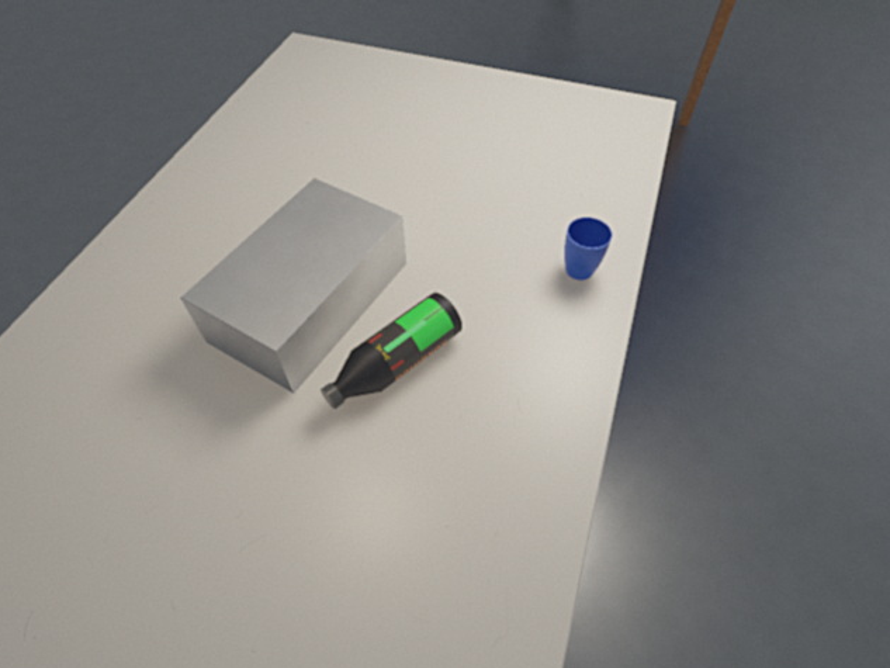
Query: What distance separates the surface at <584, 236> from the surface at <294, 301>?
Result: 411 mm
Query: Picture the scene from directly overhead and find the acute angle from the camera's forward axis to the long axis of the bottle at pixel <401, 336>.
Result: 48 degrees
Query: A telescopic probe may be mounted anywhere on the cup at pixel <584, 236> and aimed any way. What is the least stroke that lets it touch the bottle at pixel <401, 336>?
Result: 182 mm
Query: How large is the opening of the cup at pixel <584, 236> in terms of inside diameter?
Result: 58 mm
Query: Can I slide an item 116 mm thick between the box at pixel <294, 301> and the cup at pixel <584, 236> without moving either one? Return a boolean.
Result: true
